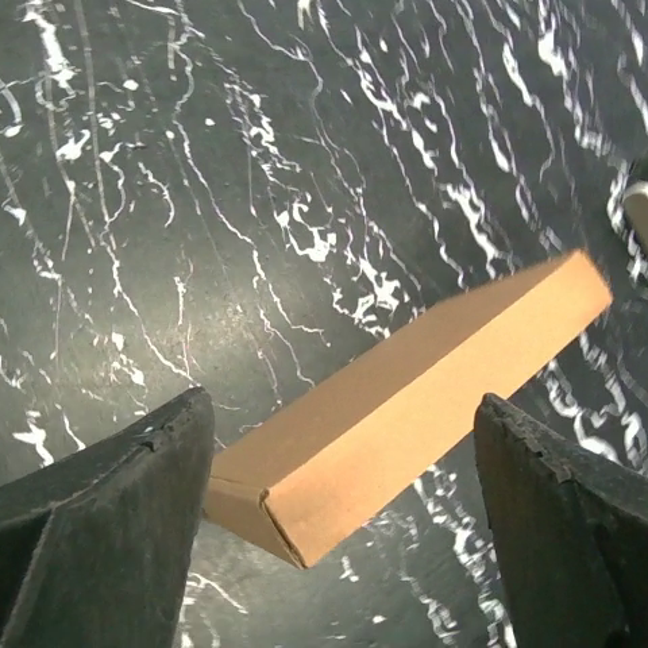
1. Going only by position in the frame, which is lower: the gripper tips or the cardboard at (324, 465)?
The cardboard at (324, 465)
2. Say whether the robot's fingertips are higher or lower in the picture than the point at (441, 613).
Higher
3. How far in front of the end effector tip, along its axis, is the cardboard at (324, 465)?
1.5 cm
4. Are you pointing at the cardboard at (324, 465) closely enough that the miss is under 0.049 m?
No
